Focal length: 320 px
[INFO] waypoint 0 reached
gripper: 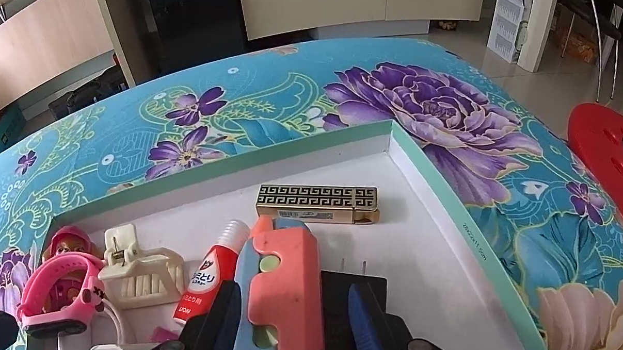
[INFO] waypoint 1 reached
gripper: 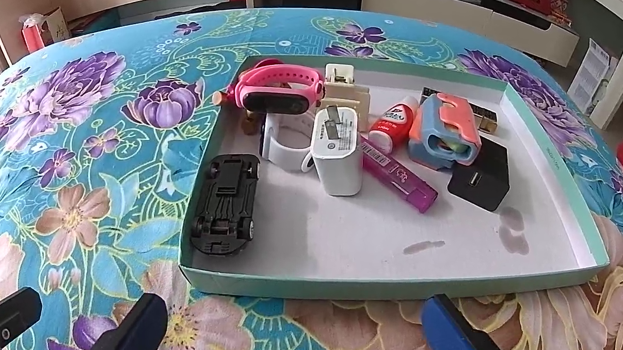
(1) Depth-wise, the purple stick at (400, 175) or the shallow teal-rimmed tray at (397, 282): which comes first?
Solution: The shallow teal-rimmed tray
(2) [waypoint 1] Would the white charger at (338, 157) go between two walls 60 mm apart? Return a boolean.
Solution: True
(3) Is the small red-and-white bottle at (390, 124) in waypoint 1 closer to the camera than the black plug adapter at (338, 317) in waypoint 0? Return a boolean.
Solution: False
